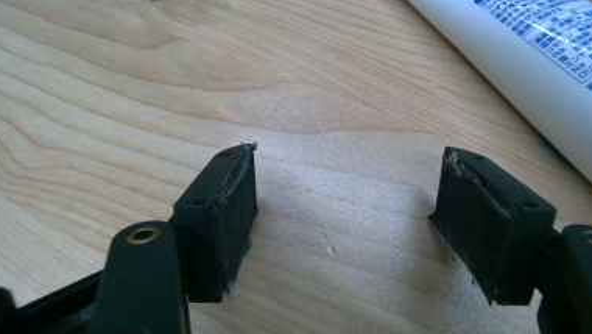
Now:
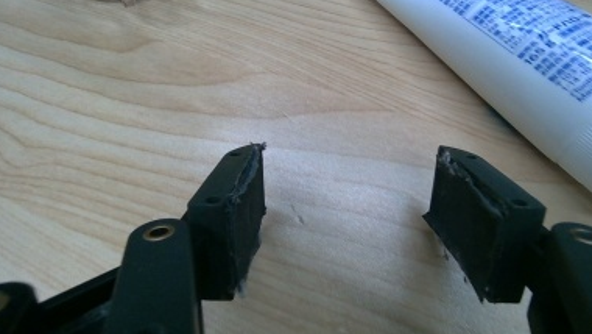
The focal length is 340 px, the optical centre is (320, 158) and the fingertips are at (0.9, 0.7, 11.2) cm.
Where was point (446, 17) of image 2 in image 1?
[502, 37]
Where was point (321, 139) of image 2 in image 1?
[357, 160]
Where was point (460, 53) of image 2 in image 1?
[515, 77]
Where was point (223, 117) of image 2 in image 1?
[251, 128]
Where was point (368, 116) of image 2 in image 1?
[408, 137]
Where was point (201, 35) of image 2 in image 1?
[230, 36]
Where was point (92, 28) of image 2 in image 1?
[115, 21]
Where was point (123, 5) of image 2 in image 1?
out of view
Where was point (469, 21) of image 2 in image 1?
[530, 42]
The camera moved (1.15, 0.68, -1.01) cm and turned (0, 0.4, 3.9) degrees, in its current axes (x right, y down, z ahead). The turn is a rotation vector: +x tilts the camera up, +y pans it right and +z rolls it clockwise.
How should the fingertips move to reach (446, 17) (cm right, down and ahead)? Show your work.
Same point in image 1: (502, 37)
Lens distortion: small
Corrected for the turn = (502, 37) rotated by (0, -0.4, -3.9) degrees = (490, 25)
Shift in x = 490 - 446 = 44 px
Pixels from centre = 490 - 320 = 170 px
Depth = (focal length · move right - pixels from centre · move ahead) / shift = (340 · 1.15 - 170 · (-1.01)) / 44 = (391 - (-171.7)) / 44 = 562.7 / 44 = 12.8 cm
Right of the camera = (x - centre x) · depth / focal length = (446 - 320) · 12.8 / 340 = 4.7 cm
Down from the camera = (y - centre y) · depth / focal length = (17 - 158) · 12.8 / 340 = -5.3 cm
From the fingertips = (right, down, depth) - fingertips = (4.7, -5.3, 12.8) - (0.9, 0.7, 11.2) = (3.8, -6.0, 1.6) cm
If I closed now, would that point be between the fingertips? no
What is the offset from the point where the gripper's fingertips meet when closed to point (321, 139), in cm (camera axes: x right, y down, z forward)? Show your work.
Same point in image 1: (357, 160)
Lens distortion: small
Corrected for the turn = (357, 160) rotated by (0, -0.4, -3.9) degrees = (355, 158)
Shift in x = 355 - 321 = 34 px
Pixels from centre = 355 - 320 = 35 px
Depth = (focal length · move right - pixels from centre · move ahead) / shift = (340 · 1.15 - 35 · (-1.01)) / 34 = (391 - (-35.35)) / 34 = 426.35 / 34 = 12.5 cm
Right of the camera = (x - centre x) · depth / focal length = (321 - 320) · 12.5 / 340 = 0.0 cm
Down from the camera = (y - centre y) · depth / focal length = (139 - 158) · 12.5 / 340 = -0.7 cm
From the fingertips = (right, down, depth) - fingertips = (0.0, -0.7, 12.5) - (0.9, 0.7, 11.2) = (-0.9, -1.4, 1.3) cm
If I closed now, would that point be between the fingertips? no
